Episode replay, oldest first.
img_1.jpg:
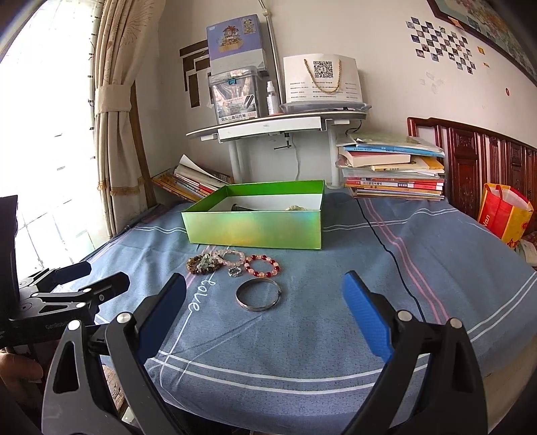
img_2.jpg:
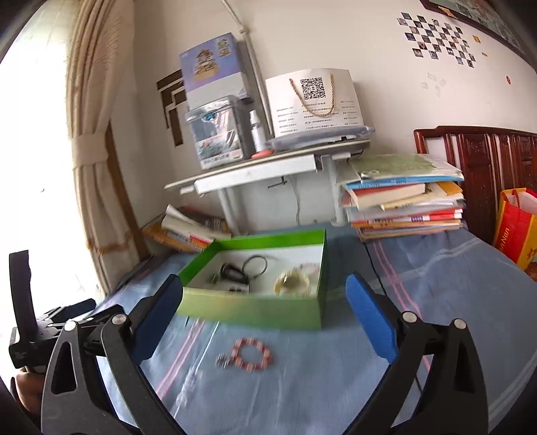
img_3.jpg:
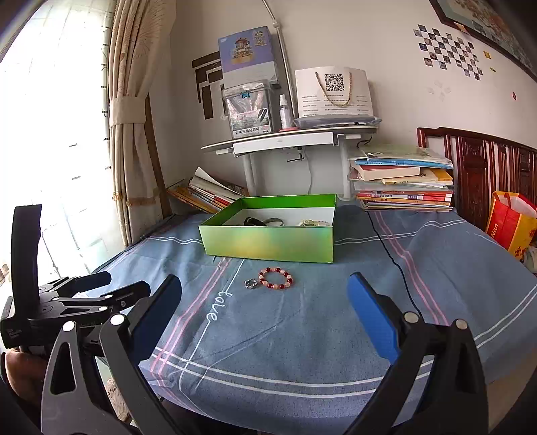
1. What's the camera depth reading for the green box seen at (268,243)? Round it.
Depth: 38cm.
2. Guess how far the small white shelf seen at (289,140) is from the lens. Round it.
The small white shelf seen at (289,140) sits about 46cm away.
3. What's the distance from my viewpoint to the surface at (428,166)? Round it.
It's about 41cm away.
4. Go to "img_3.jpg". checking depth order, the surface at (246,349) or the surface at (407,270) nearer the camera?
The surface at (246,349) sits closer.
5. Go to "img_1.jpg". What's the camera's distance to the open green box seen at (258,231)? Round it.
That's 36cm.
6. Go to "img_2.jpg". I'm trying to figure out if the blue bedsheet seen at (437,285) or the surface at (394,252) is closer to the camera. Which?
It looks like the blue bedsheet seen at (437,285) is nearer.
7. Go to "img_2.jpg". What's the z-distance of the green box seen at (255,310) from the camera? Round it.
Looks like 28cm.
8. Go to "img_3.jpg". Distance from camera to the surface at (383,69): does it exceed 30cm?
Yes
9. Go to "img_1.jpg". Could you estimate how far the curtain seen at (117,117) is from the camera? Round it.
The curtain seen at (117,117) sits about 46cm away.
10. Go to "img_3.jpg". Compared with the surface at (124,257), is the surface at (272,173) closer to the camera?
No
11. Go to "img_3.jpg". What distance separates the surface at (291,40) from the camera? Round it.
57cm from the camera.
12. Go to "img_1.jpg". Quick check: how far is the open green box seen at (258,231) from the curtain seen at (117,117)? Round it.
Approximately 56cm.
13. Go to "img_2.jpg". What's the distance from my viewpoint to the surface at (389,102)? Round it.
Close to 51cm.
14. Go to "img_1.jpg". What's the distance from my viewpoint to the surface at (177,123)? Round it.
Estimated at 74cm.
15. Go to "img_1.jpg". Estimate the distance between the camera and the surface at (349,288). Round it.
I'd say 10cm.
